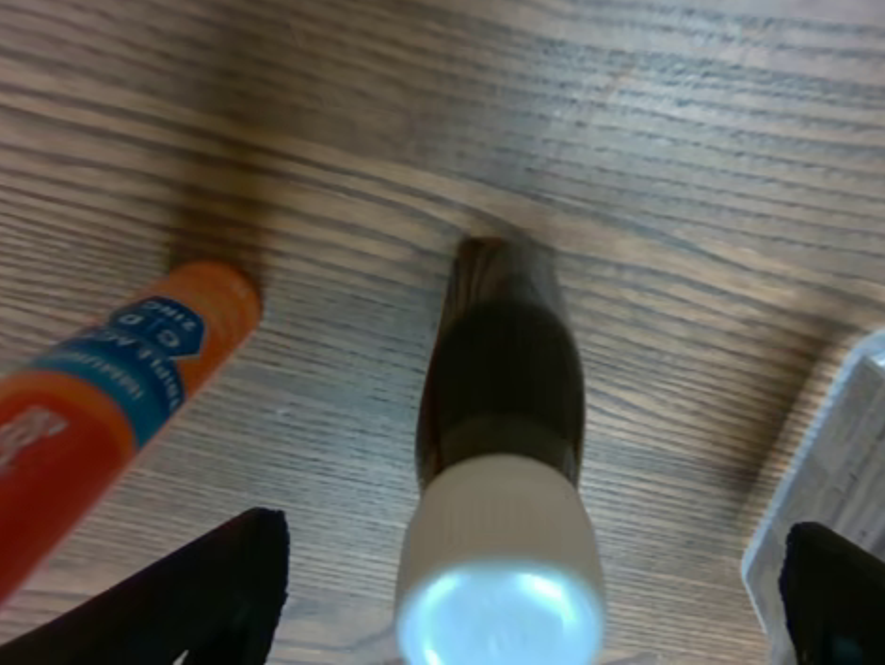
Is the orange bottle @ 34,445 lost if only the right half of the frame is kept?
Yes
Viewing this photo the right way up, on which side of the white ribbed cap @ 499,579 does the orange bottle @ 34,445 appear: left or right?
Left
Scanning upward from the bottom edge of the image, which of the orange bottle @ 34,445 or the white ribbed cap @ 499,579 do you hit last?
The orange bottle
